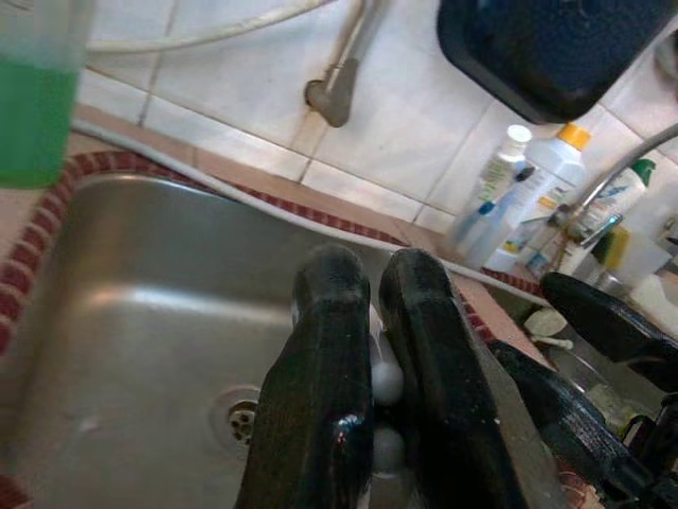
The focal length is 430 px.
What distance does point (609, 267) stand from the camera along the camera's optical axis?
27.57 inches

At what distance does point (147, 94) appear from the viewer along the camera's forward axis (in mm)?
427

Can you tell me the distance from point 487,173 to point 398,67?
16.7 cm

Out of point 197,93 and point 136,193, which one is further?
point 197,93

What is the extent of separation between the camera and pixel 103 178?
0.348 m

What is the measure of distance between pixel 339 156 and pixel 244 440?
34.1 cm

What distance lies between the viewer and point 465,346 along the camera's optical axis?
6.7 cm

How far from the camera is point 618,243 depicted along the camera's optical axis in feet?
2.228

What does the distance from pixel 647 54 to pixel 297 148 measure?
0.499m

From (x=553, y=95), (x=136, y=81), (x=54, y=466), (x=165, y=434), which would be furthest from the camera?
(x=553, y=95)

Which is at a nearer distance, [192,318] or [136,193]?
[136,193]

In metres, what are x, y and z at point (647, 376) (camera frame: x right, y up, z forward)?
(0.154, -0.062, 0.212)

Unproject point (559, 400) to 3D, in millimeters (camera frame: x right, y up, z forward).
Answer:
(93, -62, 179)

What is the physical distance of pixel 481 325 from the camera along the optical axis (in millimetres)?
464

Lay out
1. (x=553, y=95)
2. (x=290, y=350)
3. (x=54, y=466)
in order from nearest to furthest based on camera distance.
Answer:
(x=290, y=350) < (x=54, y=466) < (x=553, y=95)

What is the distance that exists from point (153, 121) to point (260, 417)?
452mm

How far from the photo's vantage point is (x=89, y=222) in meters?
0.348

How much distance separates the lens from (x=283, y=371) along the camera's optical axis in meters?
0.066

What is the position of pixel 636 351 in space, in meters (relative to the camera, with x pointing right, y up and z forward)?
(0.147, -0.049, 0.211)

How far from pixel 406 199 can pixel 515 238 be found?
0.541 ft

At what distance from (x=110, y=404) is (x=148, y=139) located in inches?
9.93

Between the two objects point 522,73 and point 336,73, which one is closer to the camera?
point 336,73

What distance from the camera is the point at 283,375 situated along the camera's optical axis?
0.213 ft
